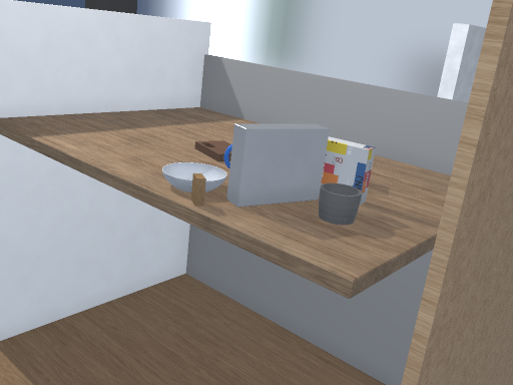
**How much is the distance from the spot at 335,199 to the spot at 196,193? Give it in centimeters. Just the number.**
24.1

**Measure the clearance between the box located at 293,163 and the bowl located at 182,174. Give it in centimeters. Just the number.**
2.5

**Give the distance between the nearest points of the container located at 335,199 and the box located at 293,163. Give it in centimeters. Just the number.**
5.7

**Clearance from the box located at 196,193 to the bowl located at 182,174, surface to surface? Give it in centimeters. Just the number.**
1.4

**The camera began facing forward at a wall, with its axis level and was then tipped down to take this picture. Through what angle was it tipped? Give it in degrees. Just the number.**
18

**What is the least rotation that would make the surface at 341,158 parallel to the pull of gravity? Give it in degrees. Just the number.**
0

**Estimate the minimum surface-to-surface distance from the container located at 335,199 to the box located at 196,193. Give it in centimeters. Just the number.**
20.4

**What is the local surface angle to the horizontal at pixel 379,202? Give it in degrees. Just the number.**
0

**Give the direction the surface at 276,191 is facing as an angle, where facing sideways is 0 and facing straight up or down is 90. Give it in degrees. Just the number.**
0

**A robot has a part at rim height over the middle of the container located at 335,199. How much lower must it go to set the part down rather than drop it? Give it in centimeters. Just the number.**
5.3

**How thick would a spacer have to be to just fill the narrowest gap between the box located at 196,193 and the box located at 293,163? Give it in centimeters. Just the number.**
5.3

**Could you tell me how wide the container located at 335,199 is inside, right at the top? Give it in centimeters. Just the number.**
6.5

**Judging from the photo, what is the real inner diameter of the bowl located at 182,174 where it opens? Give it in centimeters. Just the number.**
12.4

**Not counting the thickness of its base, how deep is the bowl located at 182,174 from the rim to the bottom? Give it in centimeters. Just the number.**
2.9

